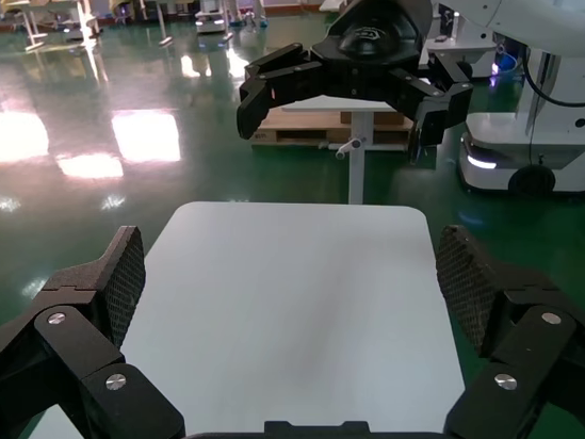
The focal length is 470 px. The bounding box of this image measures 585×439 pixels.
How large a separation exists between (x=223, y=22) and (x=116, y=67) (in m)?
1.392

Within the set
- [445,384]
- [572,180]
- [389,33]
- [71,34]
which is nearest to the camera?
[389,33]

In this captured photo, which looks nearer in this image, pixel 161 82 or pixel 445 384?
pixel 445 384

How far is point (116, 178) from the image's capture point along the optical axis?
8.786 ft

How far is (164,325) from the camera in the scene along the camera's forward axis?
2.369 ft

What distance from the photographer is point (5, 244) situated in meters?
2.137

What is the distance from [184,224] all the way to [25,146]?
2.626 metres

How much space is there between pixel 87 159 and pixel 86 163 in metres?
0.048

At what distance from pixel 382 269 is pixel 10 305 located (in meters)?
1.643

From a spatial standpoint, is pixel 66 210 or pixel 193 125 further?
pixel 193 125

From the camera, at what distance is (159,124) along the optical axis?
130.64 inches

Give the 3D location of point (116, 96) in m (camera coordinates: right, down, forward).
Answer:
(-1.474, -1.033, 3.759)

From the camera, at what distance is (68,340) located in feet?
0.315

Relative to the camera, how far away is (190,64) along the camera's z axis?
14.795 ft

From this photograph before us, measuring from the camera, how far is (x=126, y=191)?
2.561 meters

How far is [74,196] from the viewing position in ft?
8.220

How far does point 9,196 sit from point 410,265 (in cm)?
243.2

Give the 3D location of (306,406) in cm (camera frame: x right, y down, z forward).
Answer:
(1.7, 25.2, 62.8)

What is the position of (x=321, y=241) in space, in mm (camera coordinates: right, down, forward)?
(56, 44, 943)

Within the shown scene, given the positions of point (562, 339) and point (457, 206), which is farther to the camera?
point (457, 206)

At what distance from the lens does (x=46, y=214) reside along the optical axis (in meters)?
2.345

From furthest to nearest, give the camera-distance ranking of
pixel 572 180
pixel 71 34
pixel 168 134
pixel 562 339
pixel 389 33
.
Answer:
pixel 71 34
pixel 168 134
pixel 572 180
pixel 389 33
pixel 562 339

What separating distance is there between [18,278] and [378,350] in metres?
1.817
